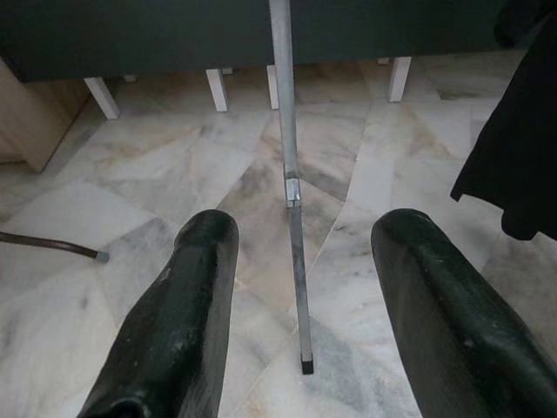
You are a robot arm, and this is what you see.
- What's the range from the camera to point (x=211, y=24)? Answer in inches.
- 35.0 in
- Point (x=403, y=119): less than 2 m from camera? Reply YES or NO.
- YES
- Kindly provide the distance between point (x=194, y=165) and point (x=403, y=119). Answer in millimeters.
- 675 mm
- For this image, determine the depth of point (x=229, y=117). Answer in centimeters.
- 120.1 cm
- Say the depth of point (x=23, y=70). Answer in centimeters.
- 99.7 cm
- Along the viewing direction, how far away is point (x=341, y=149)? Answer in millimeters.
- 1069 mm
